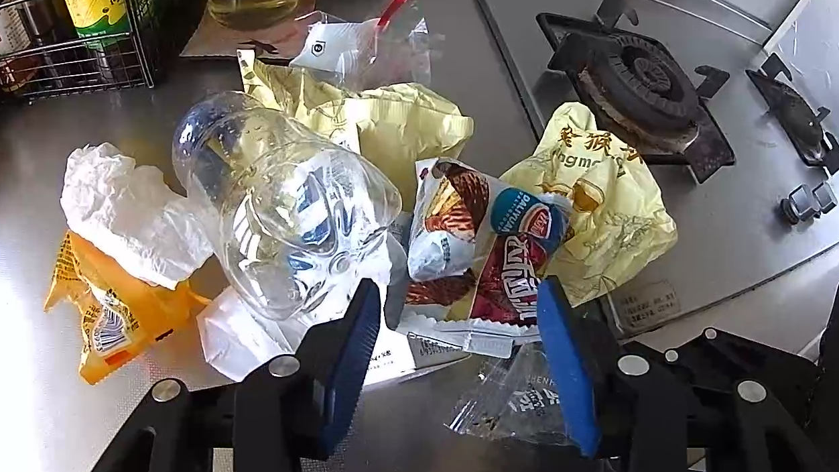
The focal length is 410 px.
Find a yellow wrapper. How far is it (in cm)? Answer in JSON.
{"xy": [623, 228], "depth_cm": 20.4}
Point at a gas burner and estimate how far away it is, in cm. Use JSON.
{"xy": [638, 92], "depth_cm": 33.3}
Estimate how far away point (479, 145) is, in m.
0.285
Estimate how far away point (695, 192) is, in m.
0.318
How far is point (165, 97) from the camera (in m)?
0.229
